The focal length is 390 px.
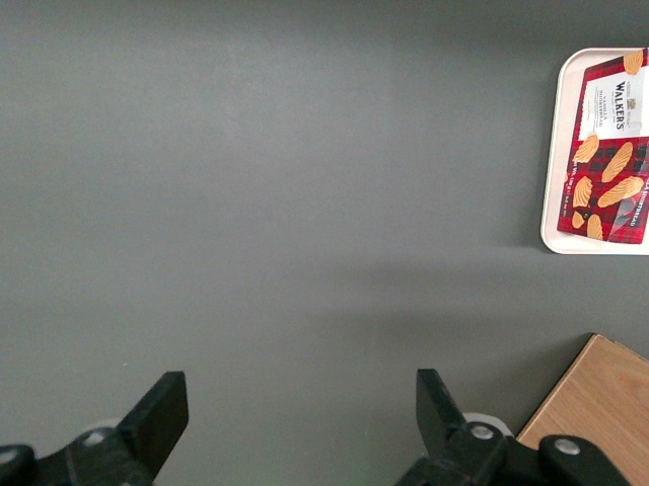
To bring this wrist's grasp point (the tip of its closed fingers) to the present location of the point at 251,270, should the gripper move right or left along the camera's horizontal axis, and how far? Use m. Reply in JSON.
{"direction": "left", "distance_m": 0.097}

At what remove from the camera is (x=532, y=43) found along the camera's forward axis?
0.501m

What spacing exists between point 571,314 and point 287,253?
1.391 feet

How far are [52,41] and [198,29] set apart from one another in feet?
0.635

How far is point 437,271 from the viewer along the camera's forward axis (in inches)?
22.22

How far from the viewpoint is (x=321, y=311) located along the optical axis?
0.580m

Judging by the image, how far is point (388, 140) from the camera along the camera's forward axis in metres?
0.529

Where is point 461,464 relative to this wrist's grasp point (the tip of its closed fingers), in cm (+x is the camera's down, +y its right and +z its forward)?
(-0.2, 4.3, -7.3)

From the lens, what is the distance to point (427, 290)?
57.0 centimetres

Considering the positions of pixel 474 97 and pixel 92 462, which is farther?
pixel 474 97

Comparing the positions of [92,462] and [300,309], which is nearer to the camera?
[92,462]

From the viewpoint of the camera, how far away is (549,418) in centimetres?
56.8

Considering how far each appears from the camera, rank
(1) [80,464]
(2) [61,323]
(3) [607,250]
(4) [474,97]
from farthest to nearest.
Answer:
(2) [61,323] → (3) [607,250] → (4) [474,97] → (1) [80,464]

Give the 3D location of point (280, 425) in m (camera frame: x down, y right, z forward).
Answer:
(0.282, -0.075, 0.621)

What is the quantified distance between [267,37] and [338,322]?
0.402 metres

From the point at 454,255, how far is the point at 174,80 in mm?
451

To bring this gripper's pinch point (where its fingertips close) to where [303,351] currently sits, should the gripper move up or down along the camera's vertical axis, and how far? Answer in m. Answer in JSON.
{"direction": "down", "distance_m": 0.104}

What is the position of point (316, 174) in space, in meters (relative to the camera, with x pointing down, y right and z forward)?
(-0.101, -0.015, 0.541)

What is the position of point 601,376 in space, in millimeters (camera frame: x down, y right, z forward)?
(173, 371, 529)

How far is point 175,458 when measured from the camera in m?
0.637

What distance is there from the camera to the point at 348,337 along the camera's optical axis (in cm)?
58.8

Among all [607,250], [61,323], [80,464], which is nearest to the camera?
[80,464]

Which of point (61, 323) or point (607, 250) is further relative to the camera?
point (61, 323)

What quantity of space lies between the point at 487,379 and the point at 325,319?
0.265 meters

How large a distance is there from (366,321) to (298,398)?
16.4cm

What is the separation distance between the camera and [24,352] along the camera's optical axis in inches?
23.82

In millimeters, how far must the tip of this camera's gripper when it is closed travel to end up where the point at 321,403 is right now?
486
